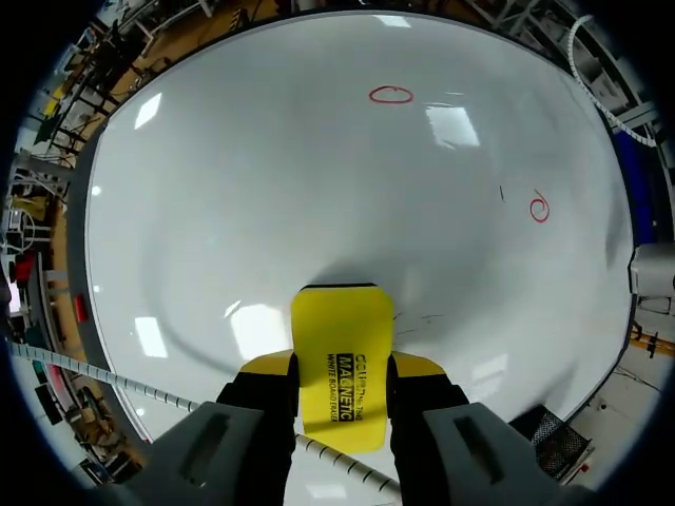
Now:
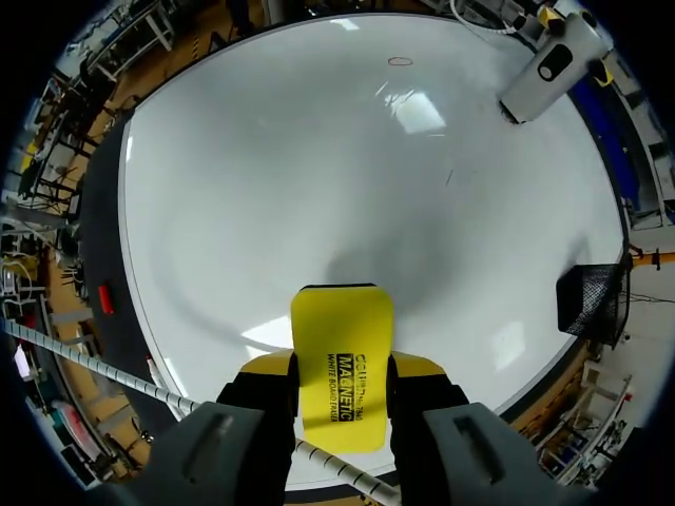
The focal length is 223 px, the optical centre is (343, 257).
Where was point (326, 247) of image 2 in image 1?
[221, 366]
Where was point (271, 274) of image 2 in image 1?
[181, 367]
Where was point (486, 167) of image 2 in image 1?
[461, 308]
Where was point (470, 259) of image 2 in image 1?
hidden
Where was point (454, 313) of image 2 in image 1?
hidden
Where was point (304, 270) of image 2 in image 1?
[204, 376]
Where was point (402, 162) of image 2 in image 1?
hidden
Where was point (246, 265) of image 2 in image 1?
[163, 350]
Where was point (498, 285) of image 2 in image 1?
hidden
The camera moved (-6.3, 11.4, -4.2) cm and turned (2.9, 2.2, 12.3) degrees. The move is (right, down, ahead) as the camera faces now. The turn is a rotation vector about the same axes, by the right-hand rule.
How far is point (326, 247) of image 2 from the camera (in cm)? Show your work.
Match in image 1: (221, 366)
Lens distortion: too large to triangulate
Estimated depth ~ 16.8 cm
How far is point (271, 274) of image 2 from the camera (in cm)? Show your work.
Match in image 1: (181, 367)
Lens distortion: too large to triangulate
Estimated depth ~ 16.6 cm
